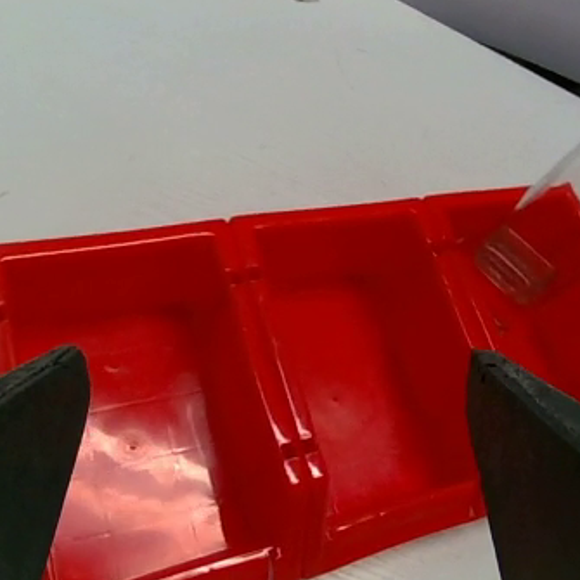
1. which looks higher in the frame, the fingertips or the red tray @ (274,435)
The fingertips
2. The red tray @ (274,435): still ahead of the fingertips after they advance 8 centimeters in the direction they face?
No
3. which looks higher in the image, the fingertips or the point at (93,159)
The point at (93,159)
